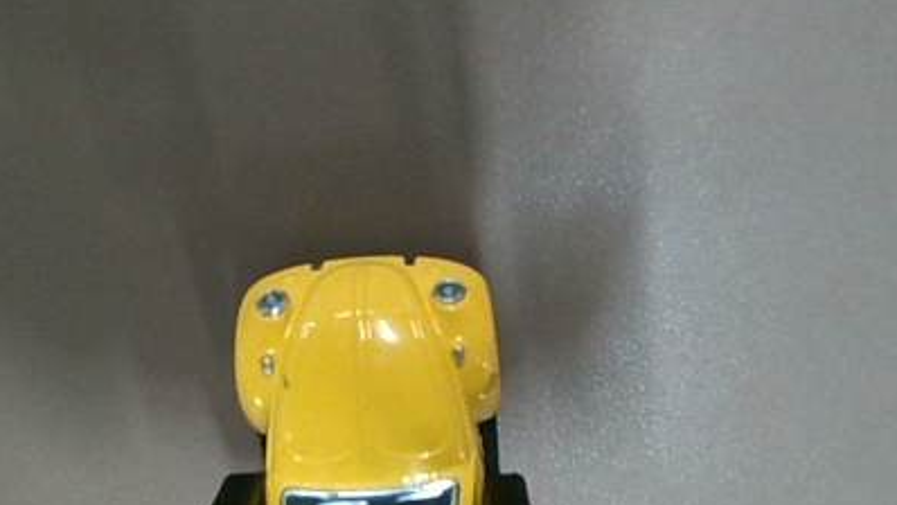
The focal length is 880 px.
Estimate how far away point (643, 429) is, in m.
0.17
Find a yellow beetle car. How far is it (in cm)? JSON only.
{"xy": [366, 357], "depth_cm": 14.0}
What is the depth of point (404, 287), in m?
0.15
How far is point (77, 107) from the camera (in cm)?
16.4
